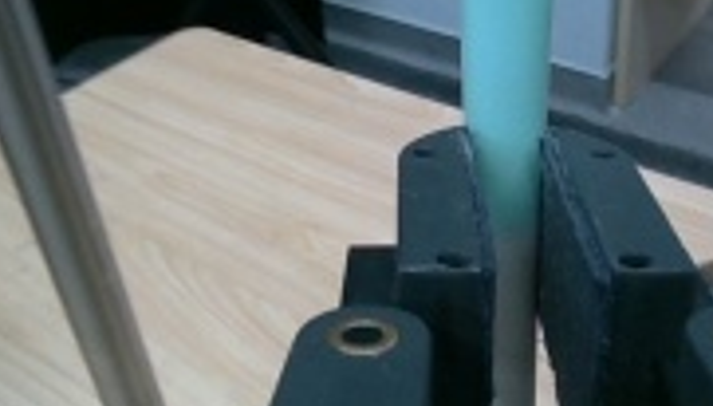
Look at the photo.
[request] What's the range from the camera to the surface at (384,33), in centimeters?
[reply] 193.0 centimeters
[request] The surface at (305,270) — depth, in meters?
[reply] 0.539 meters
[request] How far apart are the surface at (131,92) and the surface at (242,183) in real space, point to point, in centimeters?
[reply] 17.6 centimeters
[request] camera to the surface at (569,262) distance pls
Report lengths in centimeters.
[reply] 8.6 centimeters
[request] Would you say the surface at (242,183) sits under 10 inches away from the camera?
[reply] no
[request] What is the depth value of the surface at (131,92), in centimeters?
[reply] 73.2 centimeters
